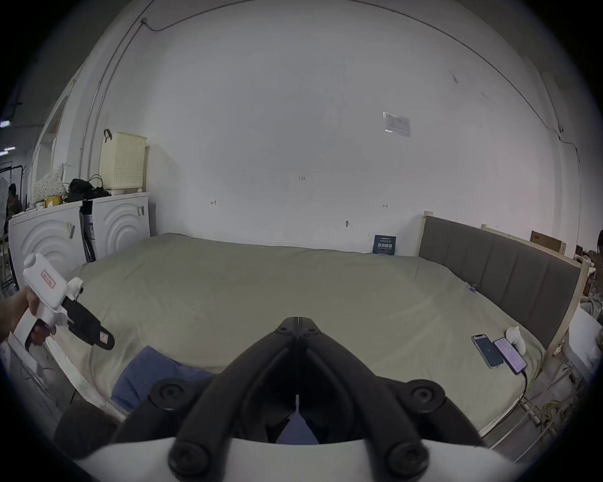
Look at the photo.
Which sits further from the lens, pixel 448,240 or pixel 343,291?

pixel 448,240

